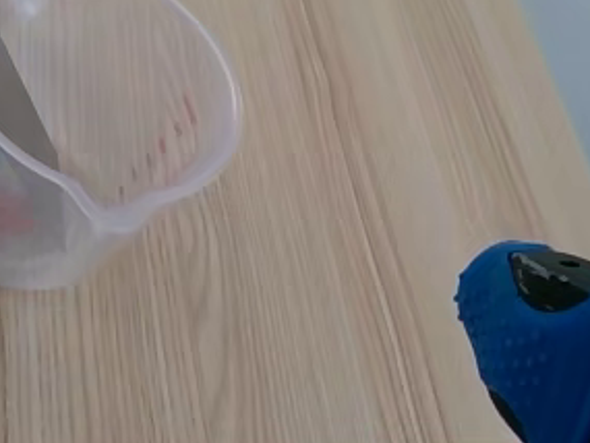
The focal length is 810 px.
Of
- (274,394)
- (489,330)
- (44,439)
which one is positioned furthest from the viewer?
(274,394)

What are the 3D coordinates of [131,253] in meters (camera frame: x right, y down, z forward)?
(-0.066, 0.013, 0.320)

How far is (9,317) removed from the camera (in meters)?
0.276

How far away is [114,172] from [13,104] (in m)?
0.069

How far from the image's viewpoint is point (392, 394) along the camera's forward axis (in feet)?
1.187

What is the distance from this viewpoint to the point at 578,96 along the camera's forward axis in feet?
3.065

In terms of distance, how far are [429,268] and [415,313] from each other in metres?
0.032

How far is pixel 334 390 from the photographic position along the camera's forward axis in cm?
34.4

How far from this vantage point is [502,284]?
0.360 feet

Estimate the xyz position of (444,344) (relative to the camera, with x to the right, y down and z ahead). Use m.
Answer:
(0.071, 0.059, 0.396)

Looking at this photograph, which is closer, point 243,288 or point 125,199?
point 125,199

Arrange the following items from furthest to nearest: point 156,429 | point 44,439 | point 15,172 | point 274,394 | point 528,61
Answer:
point 528,61
point 274,394
point 156,429
point 44,439
point 15,172

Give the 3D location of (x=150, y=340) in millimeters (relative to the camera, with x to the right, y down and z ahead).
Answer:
(-55, 45, 305)

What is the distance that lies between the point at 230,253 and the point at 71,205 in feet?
0.406

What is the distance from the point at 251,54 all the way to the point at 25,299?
19.4 centimetres

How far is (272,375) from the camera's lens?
1.081 ft

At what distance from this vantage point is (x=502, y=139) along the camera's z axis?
0.517m

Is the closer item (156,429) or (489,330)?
(489,330)

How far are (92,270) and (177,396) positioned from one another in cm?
5.7

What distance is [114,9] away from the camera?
280 mm

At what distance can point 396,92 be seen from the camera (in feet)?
1.569

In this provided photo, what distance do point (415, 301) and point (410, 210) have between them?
0.056 meters

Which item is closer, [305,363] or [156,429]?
[156,429]
